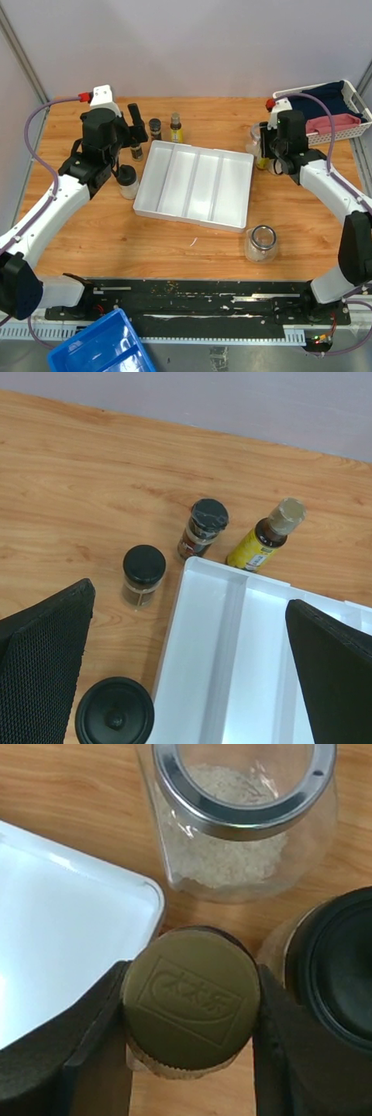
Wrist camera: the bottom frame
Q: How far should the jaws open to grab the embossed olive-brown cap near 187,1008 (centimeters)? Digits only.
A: 2.8
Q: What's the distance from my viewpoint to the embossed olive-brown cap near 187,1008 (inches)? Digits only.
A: 4.4
